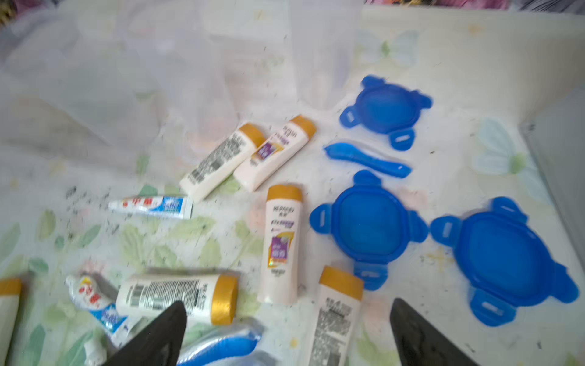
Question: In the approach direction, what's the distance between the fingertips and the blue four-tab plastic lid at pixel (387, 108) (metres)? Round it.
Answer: 0.25 m in the pointing direction.

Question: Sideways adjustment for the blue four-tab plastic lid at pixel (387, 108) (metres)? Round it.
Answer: Approximately 0.14 m to the right.

